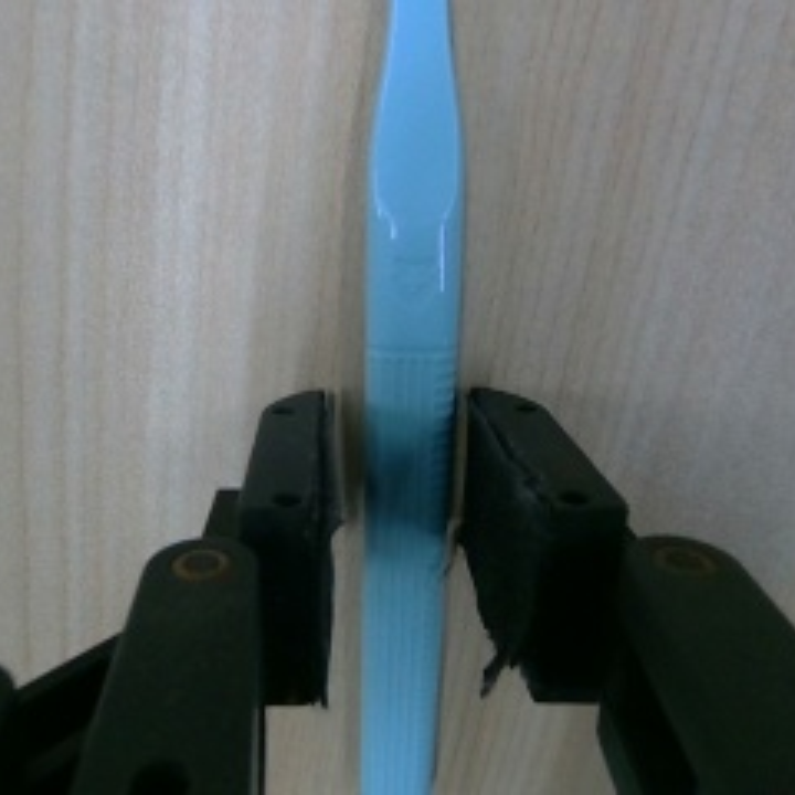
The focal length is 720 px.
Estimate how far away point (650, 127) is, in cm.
9.3
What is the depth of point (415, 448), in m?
0.095
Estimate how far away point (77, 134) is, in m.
0.097
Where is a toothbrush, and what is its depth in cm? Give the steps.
Position in the image: (415, 140)
Opposite edges: (367, 396), (453, 398)
Span in pixels = √((453 − 367)² + (398 − 396)²) = 86 px
True span ≈ 1.2 cm
Depth = focal length × true span ÷ span in pixels = 720 × 1.2 ÷ 86 = 10.0 cm
